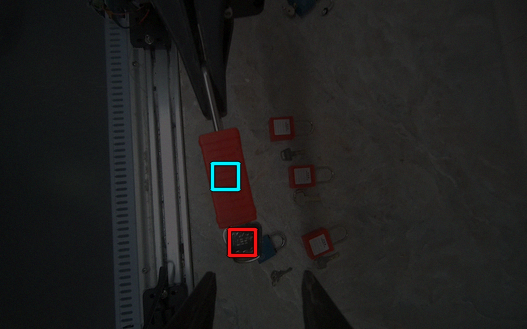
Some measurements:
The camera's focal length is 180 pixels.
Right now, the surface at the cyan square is 52 mm from the gripper tips.
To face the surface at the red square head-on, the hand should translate 5 mm left and 10 mm up.
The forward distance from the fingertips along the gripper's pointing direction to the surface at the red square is 16 mm.
